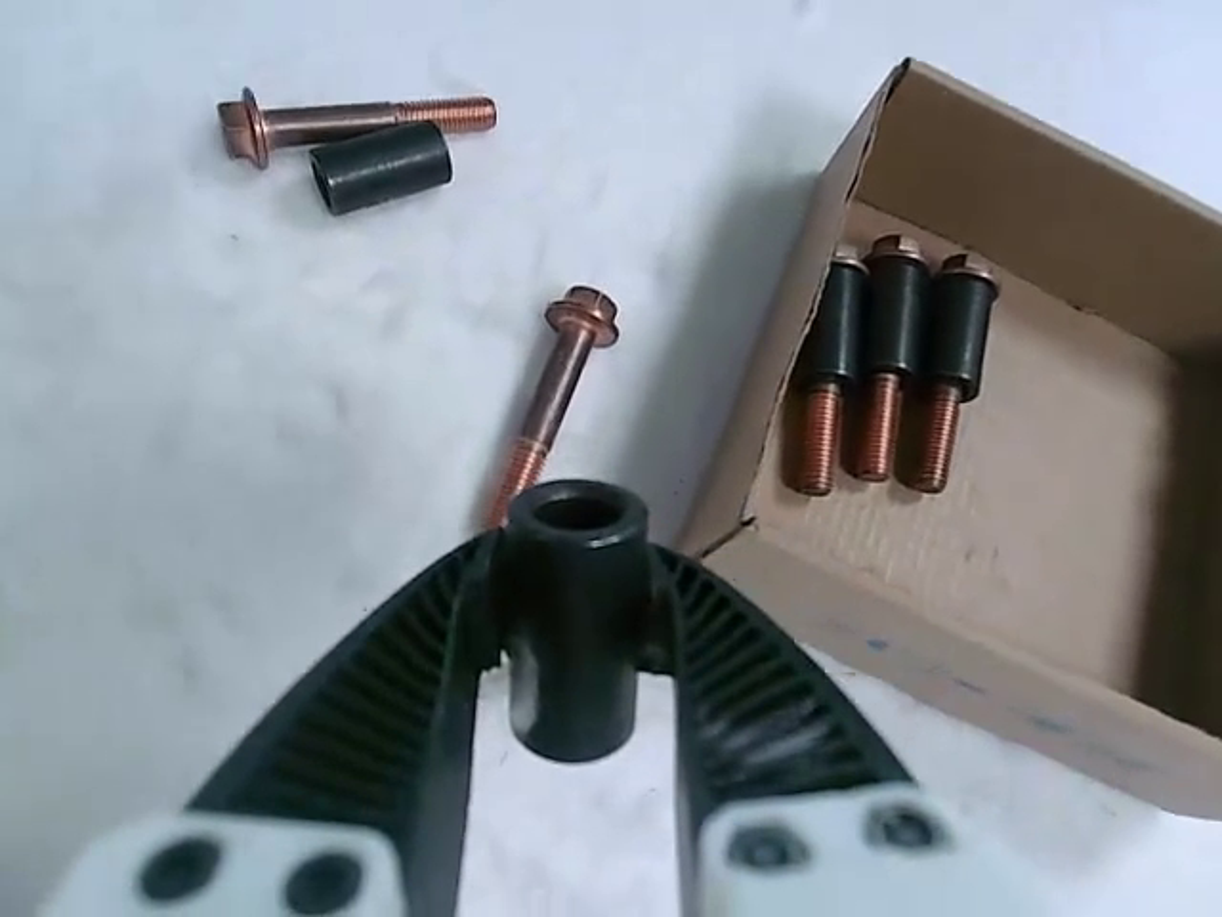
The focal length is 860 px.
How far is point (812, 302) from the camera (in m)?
0.195
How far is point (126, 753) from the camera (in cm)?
17.3
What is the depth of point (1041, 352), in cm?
26.4
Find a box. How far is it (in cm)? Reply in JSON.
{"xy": [993, 650], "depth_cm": 17.4}
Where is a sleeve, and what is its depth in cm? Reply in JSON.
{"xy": [575, 610], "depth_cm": 11.5}
